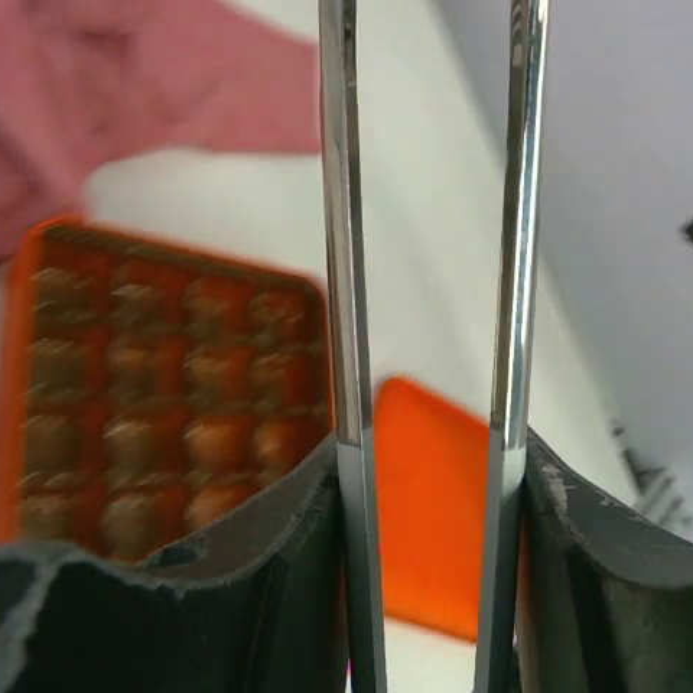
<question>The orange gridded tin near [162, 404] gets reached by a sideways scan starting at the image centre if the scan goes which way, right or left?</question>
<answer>Left</answer>
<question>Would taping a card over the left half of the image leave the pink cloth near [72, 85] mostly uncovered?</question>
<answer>No</answer>
